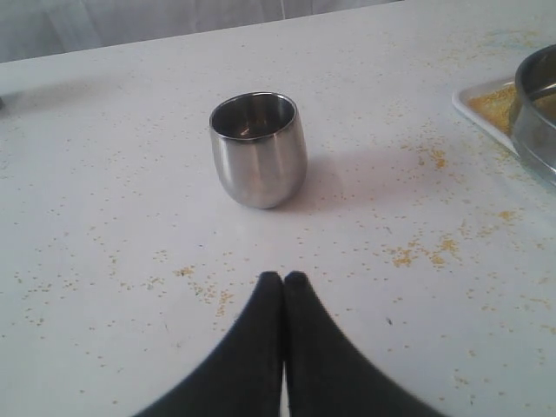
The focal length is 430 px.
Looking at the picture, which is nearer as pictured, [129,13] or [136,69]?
[136,69]

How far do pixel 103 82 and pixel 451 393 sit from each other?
53.5cm

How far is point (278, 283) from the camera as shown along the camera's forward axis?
0.107 meters

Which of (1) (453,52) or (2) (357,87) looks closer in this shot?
(2) (357,87)

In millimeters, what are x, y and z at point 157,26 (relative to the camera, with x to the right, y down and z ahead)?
(-209, -286, 756)

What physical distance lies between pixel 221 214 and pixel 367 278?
0.431 feet

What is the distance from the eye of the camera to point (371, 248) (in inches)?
12.17

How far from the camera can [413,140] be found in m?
0.400

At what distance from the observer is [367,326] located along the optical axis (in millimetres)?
264

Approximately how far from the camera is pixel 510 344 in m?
0.247

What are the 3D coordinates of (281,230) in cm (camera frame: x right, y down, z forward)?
(0.4, 3.2, 33.3)

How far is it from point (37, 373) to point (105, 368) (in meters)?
0.043

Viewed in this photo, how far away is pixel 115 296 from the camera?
306 mm

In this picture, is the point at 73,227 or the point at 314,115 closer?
the point at 73,227

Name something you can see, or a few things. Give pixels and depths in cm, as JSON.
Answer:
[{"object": "steel cup", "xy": [259, 161], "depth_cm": 31.2}]

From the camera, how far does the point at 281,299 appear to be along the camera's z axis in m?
0.098

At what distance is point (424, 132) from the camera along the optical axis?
408 millimetres
